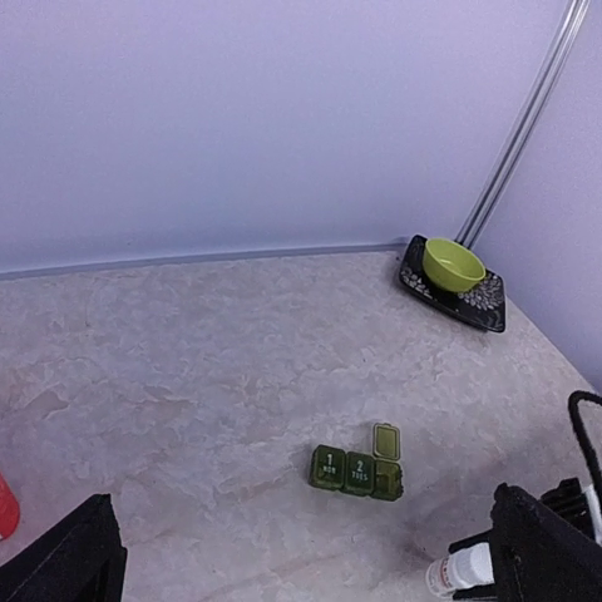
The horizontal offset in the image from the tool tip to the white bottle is 114 millimetres to the right.
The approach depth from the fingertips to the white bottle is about 82 millimetres.
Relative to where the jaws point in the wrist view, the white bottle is 189 millimetres down.
